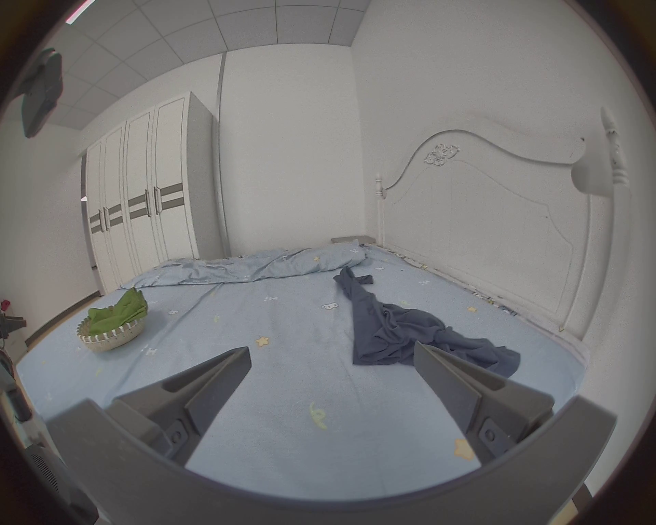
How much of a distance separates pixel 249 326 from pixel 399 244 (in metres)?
1.021

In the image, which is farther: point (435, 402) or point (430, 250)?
point (430, 250)

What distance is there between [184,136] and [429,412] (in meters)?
2.011

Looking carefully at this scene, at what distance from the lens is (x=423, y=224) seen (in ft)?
2.824

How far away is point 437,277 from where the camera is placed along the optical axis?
71.8 cm

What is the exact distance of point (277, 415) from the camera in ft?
0.738

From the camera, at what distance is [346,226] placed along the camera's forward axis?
193.2 cm

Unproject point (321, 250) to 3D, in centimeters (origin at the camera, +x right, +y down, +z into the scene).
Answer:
(-3.5, -7.2, 102.5)

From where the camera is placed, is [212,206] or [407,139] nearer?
[407,139]

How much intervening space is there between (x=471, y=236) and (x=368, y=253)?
66.6 centimetres

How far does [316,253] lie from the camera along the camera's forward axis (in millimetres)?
999

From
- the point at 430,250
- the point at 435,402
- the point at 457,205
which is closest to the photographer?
the point at 435,402

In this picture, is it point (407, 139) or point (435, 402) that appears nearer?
point (435, 402)

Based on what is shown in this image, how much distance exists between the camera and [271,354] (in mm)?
363

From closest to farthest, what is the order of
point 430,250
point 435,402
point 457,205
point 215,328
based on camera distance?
point 435,402 < point 215,328 < point 457,205 < point 430,250

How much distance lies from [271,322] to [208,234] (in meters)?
1.431

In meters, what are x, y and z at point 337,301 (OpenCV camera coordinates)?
(0.036, 0.130, 0.595)

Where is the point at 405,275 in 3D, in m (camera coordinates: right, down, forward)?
(0.358, 0.057, 0.770)

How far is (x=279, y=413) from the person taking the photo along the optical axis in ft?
0.747

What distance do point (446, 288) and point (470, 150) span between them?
1.787ft

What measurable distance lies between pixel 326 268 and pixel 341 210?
1155mm

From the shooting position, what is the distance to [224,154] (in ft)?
4.997

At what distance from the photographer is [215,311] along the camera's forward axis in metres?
0.551
